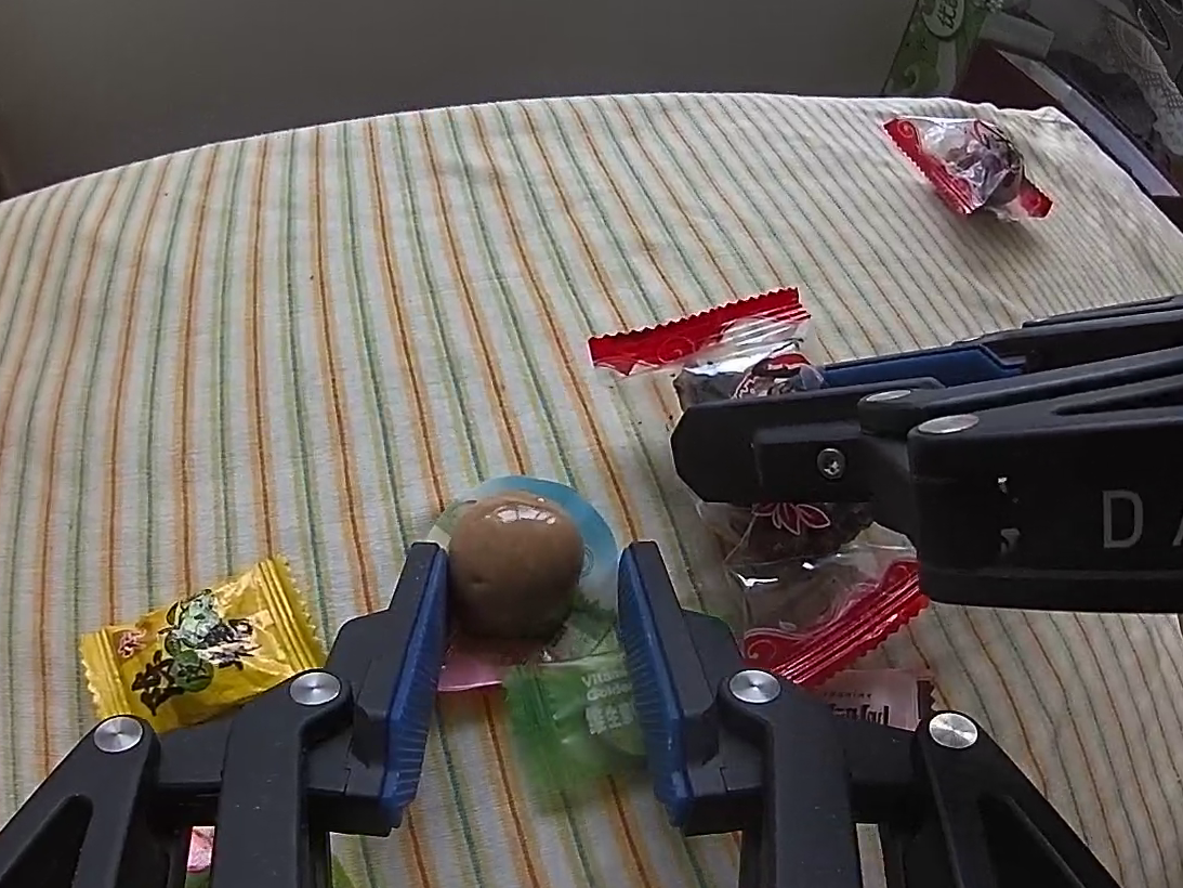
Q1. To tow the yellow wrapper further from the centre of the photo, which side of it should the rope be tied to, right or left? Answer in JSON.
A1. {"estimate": "left"}

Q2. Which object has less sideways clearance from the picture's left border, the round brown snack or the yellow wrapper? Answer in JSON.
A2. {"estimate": "the yellow wrapper"}

